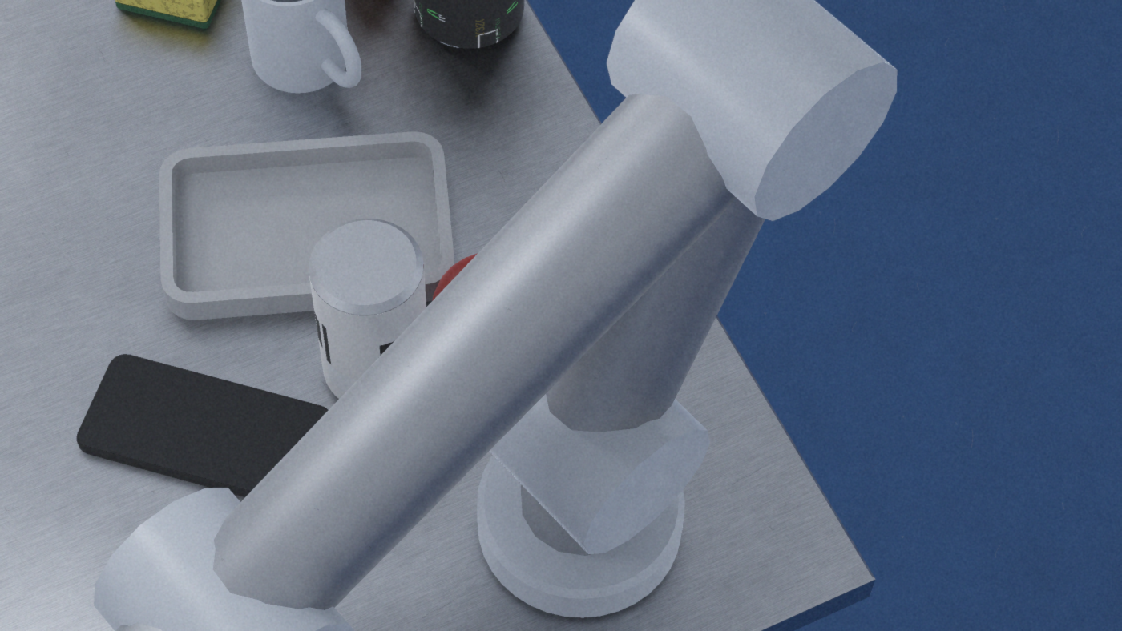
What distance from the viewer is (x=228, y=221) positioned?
4.540 ft

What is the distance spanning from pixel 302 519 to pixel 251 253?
0.360 meters

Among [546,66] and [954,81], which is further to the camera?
[954,81]

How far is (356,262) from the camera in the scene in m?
1.229

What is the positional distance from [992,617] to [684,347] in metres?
1.273

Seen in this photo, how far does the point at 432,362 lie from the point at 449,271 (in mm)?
288

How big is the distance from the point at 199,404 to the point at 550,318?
37.2 centimetres

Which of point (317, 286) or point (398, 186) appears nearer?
point (317, 286)

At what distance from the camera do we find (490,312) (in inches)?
39.92

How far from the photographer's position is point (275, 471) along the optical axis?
107.2 centimetres

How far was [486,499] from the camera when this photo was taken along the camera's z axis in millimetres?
1249

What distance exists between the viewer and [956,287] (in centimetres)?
247.7

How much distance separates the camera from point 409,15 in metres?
1.479

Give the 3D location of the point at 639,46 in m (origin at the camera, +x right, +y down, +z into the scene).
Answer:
(0.036, -0.124, 0.987)

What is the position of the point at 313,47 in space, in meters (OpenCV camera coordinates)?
(-0.162, -0.176, 1.405)

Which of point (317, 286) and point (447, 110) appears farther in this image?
point (447, 110)

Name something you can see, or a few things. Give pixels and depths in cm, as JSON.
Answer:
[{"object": "can", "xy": [363, 295], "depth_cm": 121.8}, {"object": "mug", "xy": [301, 44], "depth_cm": 139.8}]

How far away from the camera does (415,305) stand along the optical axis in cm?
123.8
